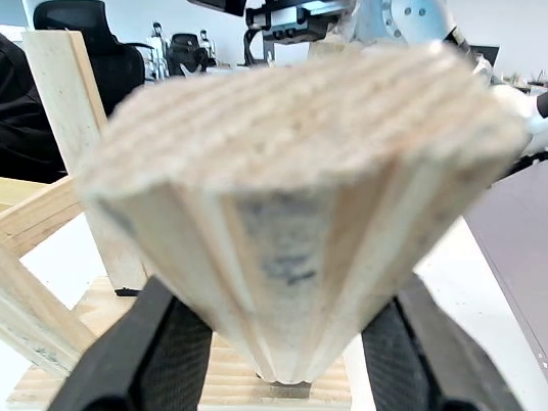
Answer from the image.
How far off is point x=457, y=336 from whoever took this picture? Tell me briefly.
Estimated at 5.8 centimeters.
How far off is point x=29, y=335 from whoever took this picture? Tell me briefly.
Estimated at 14.0 centimeters.
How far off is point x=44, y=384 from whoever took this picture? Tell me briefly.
Estimated at 20.2 centimeters.
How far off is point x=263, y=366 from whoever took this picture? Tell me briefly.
Estimated at 9.8 centimeters.
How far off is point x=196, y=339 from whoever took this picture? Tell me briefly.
Estimated at 7.3 centimeters.
